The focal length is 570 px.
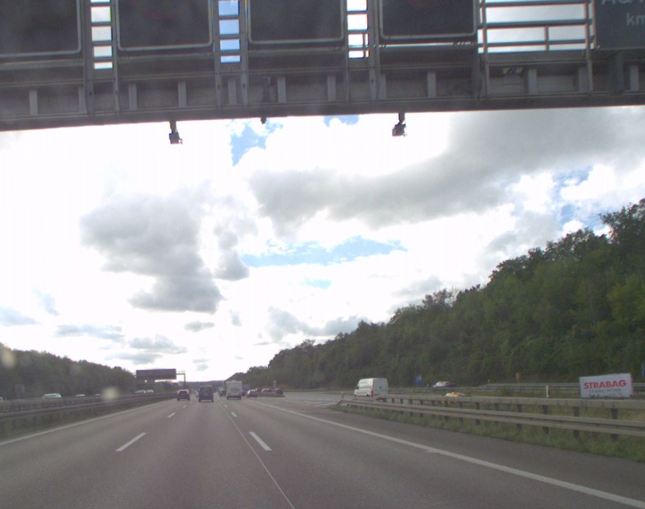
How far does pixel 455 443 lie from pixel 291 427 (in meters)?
7.77

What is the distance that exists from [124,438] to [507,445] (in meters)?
10.9

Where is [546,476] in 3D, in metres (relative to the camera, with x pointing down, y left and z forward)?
(3.69, -3.65, 9.96)

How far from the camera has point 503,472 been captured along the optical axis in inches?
402

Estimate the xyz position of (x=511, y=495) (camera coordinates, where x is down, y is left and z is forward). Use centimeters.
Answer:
(330, -256, 809)

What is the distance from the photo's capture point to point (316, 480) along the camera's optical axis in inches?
358

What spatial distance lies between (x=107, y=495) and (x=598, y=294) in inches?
3337

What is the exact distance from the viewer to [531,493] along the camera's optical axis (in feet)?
27.1

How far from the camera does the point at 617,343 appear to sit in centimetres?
6977

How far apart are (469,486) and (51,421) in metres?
22.5

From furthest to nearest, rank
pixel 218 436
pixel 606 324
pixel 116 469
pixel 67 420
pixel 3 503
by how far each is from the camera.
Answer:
pixel 606 324, pixel 67 420, pixel 218 436, pixel 116 469, pixel 3 503

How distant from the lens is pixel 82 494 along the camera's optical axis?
7306 millimetres

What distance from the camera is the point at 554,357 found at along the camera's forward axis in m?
78.7

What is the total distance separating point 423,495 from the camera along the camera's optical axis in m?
7.93

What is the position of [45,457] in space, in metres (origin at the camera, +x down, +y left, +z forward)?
(4.44, 6.29, 11.56)

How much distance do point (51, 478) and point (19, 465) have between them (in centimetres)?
240

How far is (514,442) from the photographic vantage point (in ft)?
52.5

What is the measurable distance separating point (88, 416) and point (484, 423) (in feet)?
69.0

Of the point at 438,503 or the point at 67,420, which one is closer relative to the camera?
the point at 438,503

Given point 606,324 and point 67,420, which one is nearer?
point 67,420

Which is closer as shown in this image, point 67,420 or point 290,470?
point 290,470

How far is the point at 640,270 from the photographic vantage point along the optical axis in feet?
275

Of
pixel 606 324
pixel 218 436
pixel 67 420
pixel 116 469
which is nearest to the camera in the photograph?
pixel 116 469
